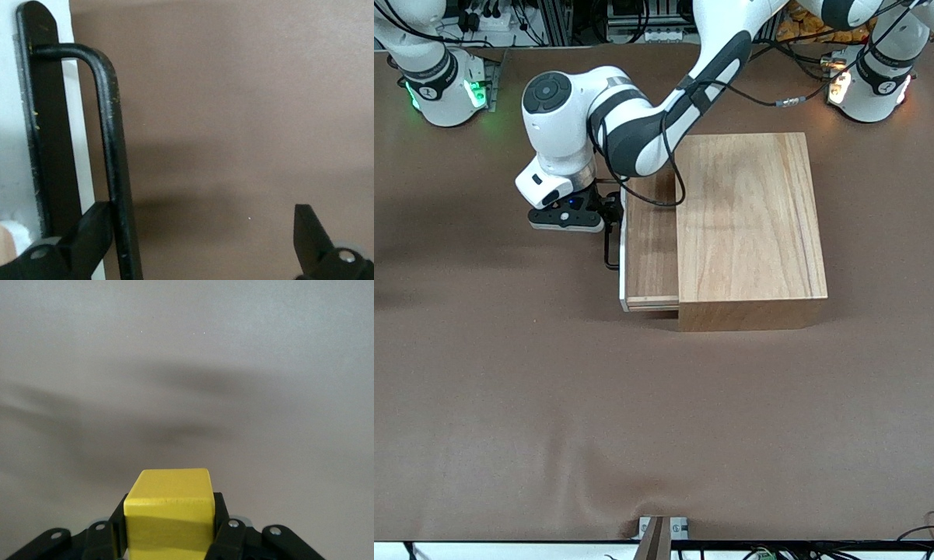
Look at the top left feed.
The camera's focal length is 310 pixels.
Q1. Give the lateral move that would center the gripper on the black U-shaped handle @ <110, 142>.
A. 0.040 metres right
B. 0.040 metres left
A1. B

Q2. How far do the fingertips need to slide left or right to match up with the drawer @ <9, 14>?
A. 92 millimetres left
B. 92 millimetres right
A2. A

